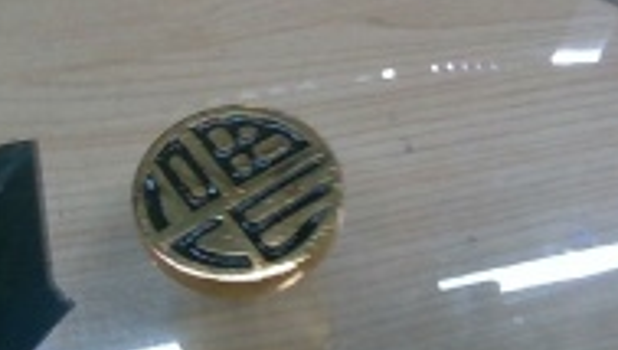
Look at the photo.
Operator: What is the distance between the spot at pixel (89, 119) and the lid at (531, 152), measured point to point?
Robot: approx. 9.9 centimeters
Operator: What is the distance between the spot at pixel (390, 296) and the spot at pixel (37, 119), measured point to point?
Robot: approx. 8.8 centimeters
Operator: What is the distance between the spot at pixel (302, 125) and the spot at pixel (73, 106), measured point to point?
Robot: approx. 7.0 centimeters
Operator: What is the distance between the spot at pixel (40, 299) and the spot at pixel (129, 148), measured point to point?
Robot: approx. 7.3 centimeters
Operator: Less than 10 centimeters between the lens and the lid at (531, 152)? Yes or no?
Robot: no
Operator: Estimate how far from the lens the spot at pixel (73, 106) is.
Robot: approx. 16.2 centimeters
